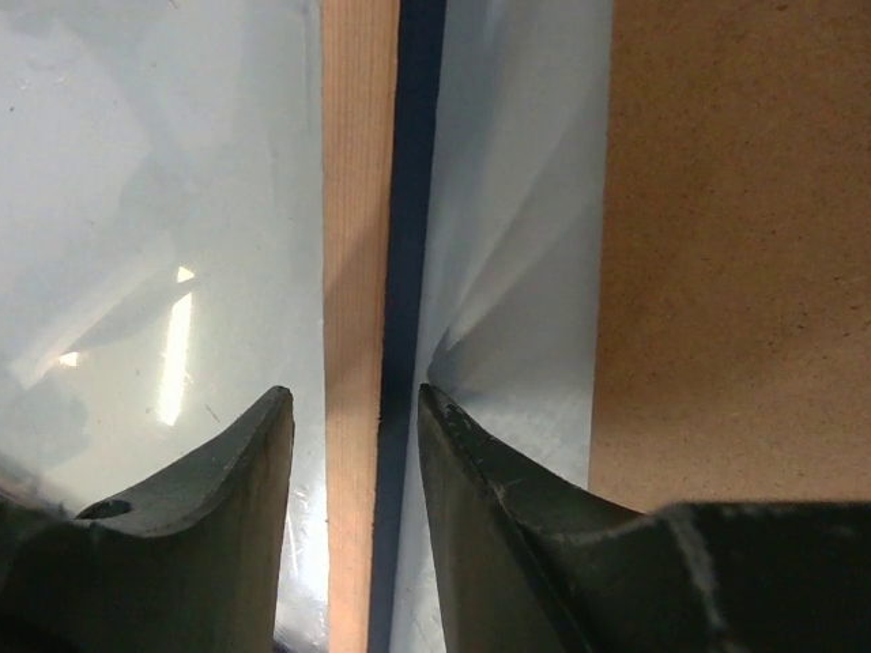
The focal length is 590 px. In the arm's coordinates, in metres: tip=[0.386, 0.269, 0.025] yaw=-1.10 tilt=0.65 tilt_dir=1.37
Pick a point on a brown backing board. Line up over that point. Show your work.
Brown backing board: at (762, 397)
Going straight down, the gripper lands at: (355, 396)
Gap right in the image: about 0.082 m
Gap up in the image: about 0.024 m
Image right, in the arm's axes = (cos(yaw), sin(yaw)) = (cos(-1.10), sin(-1.10)) = (0.454, -0.891)
Image up, in the arm's axes = (-sin(yaw), cos(yaw)) = (0.891, 0.454)
Move = gap right * image right + gap up * image up = 0.082 * (0.454, -0.891) + 0.024 * (0.891, 0.454) = (0.059, -0.062) m
Target = tip + move = (0.386, 0.269) + (0.059, -0.062) = (0.445, 0.207) m
Distance to move = sqrt(0.059^2 + (-0.062)^2) = 0.086 m
Lined up before moving (within 0.02 m)? 0.086 >= 0.02, so no
